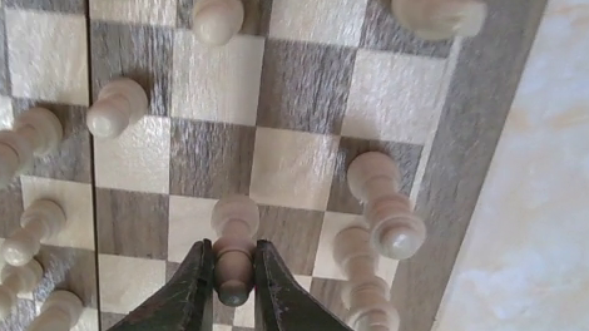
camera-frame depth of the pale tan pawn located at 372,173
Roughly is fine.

7 inches or so.

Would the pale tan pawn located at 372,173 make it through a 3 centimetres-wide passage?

Yes.

